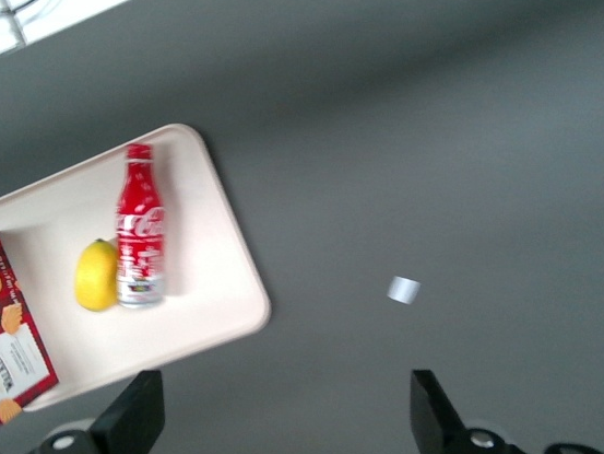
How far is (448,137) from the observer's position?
19.36 inches

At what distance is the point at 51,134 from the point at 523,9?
57.5 centimetres

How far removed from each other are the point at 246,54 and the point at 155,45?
0.356 feet

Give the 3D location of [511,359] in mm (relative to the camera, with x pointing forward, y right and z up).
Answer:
(514, 261, -165)

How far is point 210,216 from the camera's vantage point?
0.513 metres

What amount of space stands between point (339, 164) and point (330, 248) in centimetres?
10.2

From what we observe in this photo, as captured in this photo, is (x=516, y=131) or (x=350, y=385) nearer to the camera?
(x=516, y=131)

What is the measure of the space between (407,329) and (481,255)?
127 mm

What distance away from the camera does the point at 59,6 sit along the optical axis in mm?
502

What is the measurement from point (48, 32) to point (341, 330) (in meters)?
0.504

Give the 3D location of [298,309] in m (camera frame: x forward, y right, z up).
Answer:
(0.522, -0.004, -0.102)

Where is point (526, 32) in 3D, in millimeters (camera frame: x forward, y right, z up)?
(475, 256, 222)

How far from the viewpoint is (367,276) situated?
1.685 ft

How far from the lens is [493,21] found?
1.560 feet

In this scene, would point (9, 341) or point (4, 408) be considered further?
point (9, 341)

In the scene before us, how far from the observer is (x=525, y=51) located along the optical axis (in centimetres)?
47.7

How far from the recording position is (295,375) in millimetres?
531

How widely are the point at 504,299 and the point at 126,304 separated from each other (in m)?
0.450

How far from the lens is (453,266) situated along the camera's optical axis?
0.507 m

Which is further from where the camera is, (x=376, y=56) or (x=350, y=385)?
(x=350, y=385)

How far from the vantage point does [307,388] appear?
0.532m
